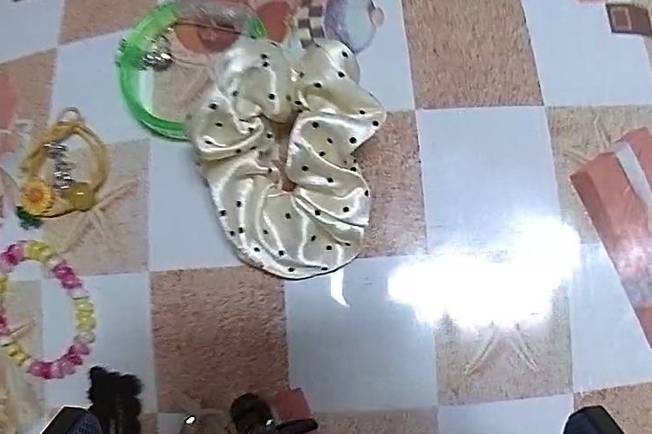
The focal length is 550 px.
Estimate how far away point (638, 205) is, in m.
0.227
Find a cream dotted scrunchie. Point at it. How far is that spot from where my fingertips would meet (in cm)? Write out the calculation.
Where the fingertips would meet: at (335, 408), depth: about 12.9 cm
Cream dotted scrunchie: at (298, 219), depth: about 22.4 cm
Ahead = object depth - fingertip depth = 22.4 - 12.9 = 9.5 cm
Right of the fingertips: about -1.4 cm
Down from the fingertips: about -5.2 cm
Distance = sqrt(ahead^2 + right^2 + down^2) = sqrt(9.5^2 + (-1.4)^2 + (-5.2)^2) = 10.9 cm
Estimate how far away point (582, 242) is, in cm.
22.9
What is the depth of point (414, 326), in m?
0.233
